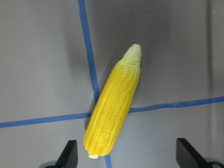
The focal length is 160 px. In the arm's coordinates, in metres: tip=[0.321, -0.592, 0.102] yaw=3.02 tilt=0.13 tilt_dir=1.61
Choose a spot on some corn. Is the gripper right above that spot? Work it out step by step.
Corn: pixel (114, 105)
Spot straight below the gripper: (120, 110)
Error right in the image ≈ -0.010 m
Error up in the image ≈ 0.008 m
Image right, in the arm's axes = (cos(yaw), sin(yaw)) = (cos(3.02), sin(3.02)) = (-0.993, 0.121)
Image up, in the arm's axes = (-sin(yaw), cos(yaw)) = (-0.121, -0.993)
Move = error right × image right + error up × image up = -0.010 × (-0.993, 0.121) + 0.008 × (-0.121, -0.993) = (0.009, -0.009) m
Goal = tip + move = (0.321, -0.592) + (0.009, -0.009) = (0.330, -0.601) m
Length of the move = √(0.009² + (-0.009)²) = 0.013 m
Lined up (within 0.02 m)? 0.013 < 0.02, so yes
